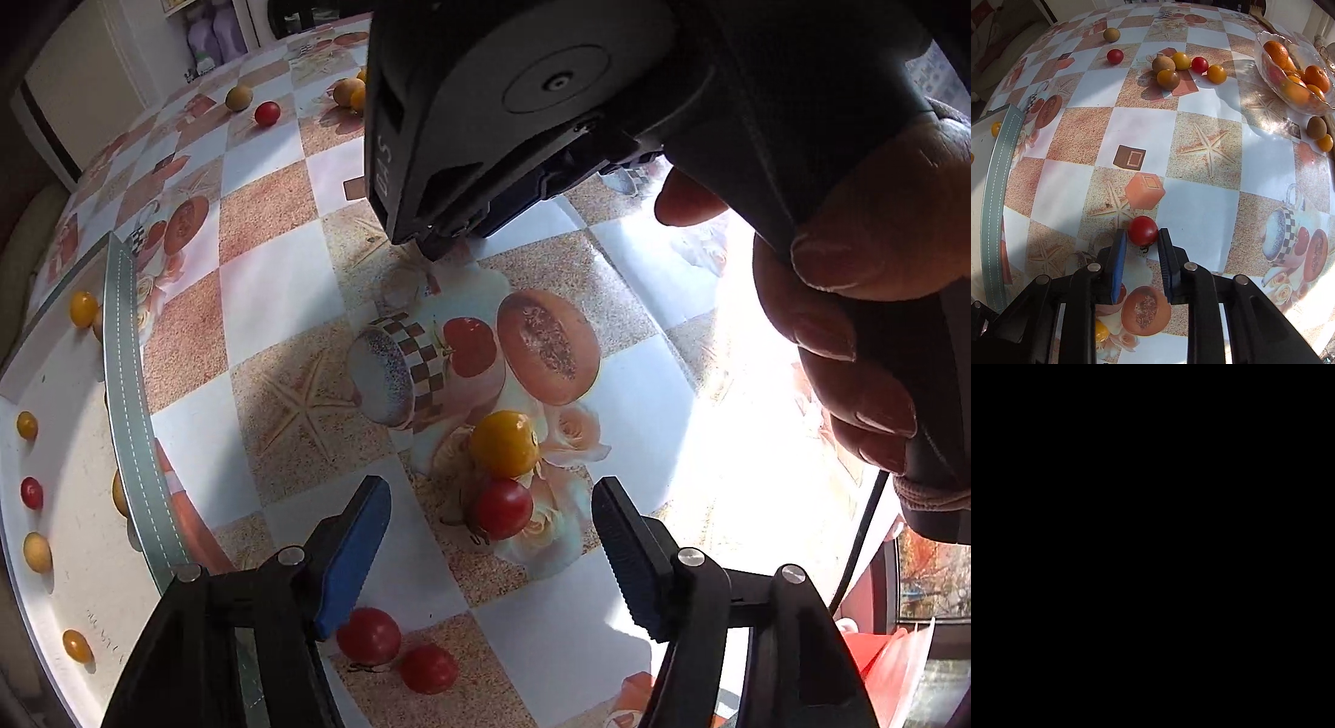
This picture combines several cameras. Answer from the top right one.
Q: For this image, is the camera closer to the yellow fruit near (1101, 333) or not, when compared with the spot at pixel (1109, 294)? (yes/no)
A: No
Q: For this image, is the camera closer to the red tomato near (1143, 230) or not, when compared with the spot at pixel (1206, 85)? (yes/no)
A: Yes
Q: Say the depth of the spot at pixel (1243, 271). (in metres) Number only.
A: 0.112
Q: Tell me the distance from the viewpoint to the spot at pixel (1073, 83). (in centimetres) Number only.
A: 18.5
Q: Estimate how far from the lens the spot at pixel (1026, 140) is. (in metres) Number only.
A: 0.173
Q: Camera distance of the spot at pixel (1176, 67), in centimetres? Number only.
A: 15.9
